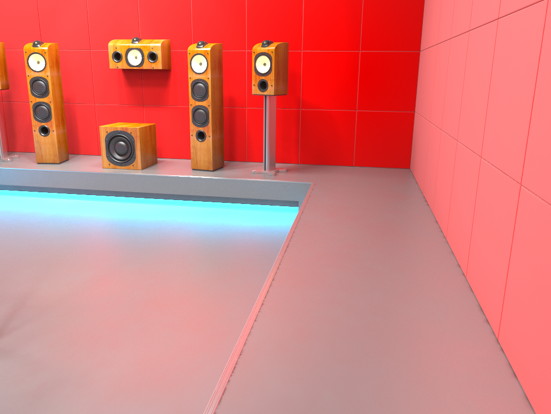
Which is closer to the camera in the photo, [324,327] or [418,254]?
[324,327]

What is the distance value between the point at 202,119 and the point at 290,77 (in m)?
0.91

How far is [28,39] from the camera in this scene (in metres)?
4.70

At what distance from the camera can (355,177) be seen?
13.1 feet

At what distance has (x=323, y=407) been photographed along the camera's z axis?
4.02 ft

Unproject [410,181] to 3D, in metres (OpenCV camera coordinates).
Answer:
(1.06, -0.20, 3.89)

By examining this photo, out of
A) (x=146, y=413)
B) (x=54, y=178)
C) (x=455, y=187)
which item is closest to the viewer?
(x=146, y=413)

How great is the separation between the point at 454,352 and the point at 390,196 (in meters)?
1.99

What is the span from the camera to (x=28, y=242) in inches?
123

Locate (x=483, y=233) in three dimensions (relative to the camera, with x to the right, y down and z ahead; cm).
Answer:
(76, 10, 179)

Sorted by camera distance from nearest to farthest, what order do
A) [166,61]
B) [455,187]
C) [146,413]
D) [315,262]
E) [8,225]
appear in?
[146,413] → [315,262] → [455,187] → [8,225] → [166,61]

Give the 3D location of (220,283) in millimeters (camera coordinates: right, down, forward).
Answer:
(-288, 397, 2549)

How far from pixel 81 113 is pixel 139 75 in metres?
0.73

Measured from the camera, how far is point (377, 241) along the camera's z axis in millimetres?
2465

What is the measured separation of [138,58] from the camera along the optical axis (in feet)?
14.3

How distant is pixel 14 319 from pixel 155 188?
198cm

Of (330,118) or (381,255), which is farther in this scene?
(330,118)

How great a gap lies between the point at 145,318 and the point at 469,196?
4.89 feet

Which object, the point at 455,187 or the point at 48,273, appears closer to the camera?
the point at 455,187

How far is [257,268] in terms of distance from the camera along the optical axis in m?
2.76

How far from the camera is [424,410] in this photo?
122 centimetres

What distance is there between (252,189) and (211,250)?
0.97 metres

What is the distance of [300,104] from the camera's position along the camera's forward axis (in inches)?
174
